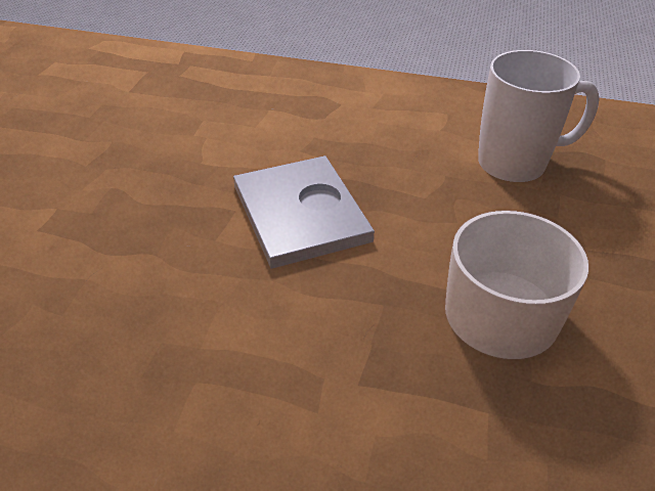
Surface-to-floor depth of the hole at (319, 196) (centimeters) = 0.7
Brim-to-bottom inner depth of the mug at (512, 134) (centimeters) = 9.0
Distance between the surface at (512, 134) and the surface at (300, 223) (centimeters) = 19.4
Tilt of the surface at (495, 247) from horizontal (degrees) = 87
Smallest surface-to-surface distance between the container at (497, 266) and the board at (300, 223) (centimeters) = 7.4
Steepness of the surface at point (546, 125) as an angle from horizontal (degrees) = 88
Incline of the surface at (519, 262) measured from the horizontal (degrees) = 86
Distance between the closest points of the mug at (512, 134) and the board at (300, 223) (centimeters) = 13.2
